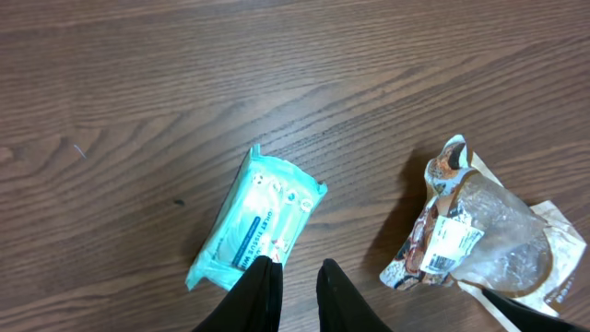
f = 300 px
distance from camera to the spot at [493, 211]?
Around 25.2 cm
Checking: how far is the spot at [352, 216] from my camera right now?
Around 28.6 cm
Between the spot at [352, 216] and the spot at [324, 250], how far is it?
Around 4.2 cm
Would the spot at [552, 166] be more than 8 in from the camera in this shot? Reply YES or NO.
YES
